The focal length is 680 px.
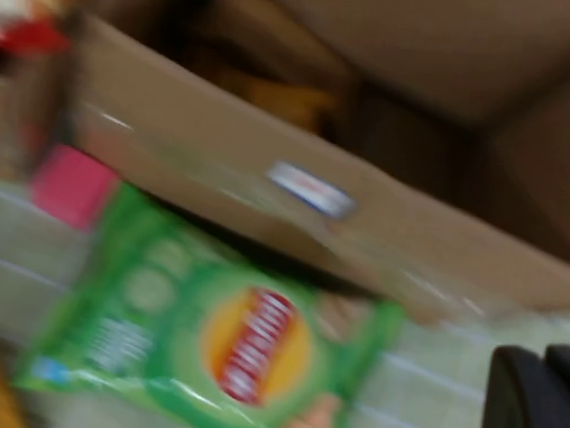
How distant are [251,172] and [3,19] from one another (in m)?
0.134

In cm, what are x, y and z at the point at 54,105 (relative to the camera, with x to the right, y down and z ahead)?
(-13.2, -6.3, 39.0)

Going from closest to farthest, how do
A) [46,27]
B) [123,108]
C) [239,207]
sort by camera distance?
[46,27] < [123,108] < [239,207]

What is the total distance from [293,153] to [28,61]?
0.433 feet

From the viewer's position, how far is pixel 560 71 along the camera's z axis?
1.494 ft

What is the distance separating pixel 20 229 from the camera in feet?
1.433

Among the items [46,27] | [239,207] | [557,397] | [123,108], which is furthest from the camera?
[239,207]

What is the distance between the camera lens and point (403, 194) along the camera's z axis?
308 millimetres

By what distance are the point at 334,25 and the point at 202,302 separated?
23.1cm

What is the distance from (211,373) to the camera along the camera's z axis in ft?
1.276

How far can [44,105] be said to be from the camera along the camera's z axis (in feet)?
1.229

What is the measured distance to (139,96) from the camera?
0.319 metres

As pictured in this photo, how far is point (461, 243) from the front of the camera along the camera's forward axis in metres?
0.327

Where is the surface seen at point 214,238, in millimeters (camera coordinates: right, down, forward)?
(-45, 16, 430)

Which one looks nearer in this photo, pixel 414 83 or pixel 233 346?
pixel 233 346

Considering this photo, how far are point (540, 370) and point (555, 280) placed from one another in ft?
0.787

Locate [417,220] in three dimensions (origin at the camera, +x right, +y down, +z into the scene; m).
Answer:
(0.063, 0.003, 0.323)

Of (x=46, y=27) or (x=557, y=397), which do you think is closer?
(x=557, y=397)

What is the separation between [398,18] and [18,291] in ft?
1.014

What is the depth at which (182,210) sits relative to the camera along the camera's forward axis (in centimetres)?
44.1

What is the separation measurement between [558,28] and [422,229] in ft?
0.624

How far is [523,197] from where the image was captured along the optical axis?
1.439 feet
